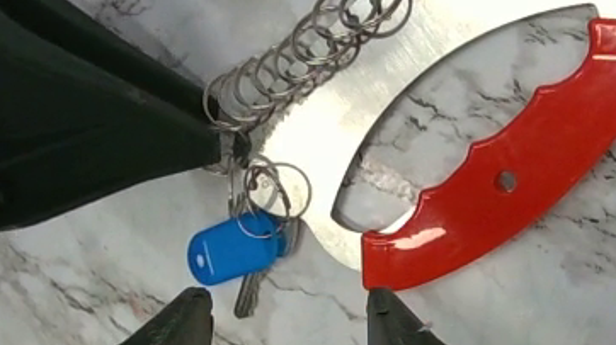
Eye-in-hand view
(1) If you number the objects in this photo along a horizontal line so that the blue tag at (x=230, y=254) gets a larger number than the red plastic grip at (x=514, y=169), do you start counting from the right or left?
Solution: Right
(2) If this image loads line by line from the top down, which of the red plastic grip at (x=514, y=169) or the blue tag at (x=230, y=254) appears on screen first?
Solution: The red plastic grip
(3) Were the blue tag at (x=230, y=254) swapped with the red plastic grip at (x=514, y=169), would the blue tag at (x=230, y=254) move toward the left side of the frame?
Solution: No
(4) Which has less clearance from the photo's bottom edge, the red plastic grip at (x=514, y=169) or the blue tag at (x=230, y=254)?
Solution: The blue tag
